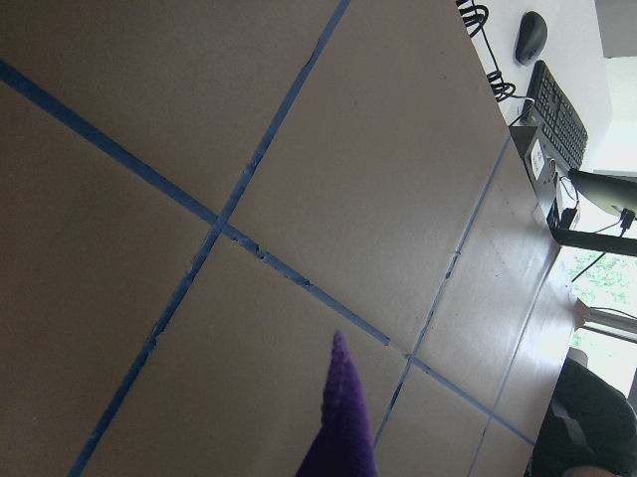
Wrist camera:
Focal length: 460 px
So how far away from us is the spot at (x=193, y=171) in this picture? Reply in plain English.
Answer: The spot at (x=193, y=171) sits about 360 millimeters away.
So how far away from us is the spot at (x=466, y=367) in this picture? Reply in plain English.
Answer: The spot at (x=466, y=367) sits about 807 millimeters away.
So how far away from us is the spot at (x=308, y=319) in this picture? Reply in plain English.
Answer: The spot at (x=308, y=319) sits about 487 millimeters away.
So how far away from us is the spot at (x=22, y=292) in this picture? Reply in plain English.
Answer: The spot at (x=22, y=292) sits about 290 millimeters away.
